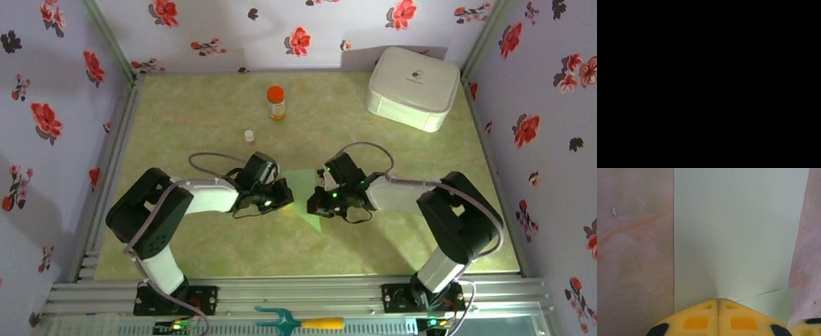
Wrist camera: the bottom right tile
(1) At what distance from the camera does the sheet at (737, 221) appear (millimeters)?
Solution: Approximately 89 mm.
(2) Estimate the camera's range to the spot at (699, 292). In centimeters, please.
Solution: Approximately 8.6 cm.
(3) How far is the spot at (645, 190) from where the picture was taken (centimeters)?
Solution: Approximately 5.9 cm.
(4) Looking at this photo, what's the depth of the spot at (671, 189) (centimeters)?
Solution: Approximately 6.4 cm.
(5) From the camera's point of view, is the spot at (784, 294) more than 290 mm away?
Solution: No.
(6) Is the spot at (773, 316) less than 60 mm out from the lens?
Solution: No.
